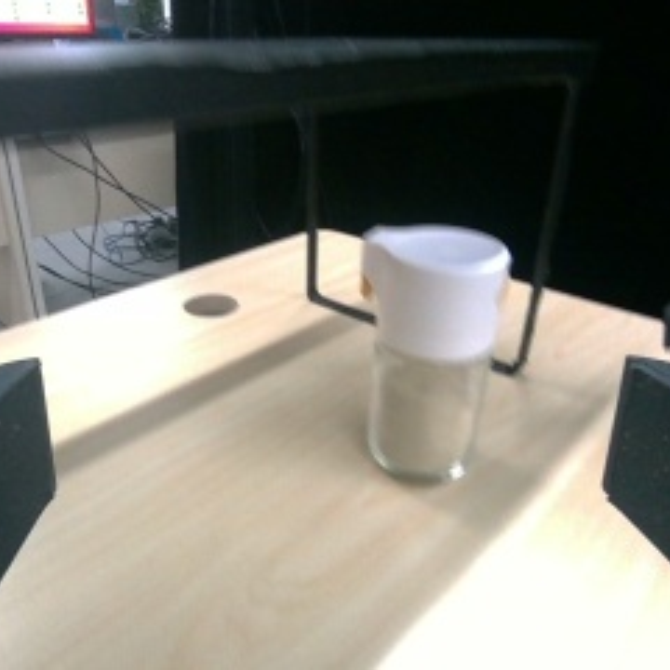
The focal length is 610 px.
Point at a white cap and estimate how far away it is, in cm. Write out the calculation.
Position in the image: (431, 347)
Endpoints: (367, 293), (501, 293)
Apparent size = 501 − 367 = 134 px
Physical size ≈ 6.6 cm
Distance = focal length × physical size ÷ apparent size = 610 × 6.6 ÷ 134 = 30.0 cm
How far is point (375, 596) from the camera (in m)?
0.283
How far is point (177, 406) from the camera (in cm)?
42.1
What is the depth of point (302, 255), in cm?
69.9
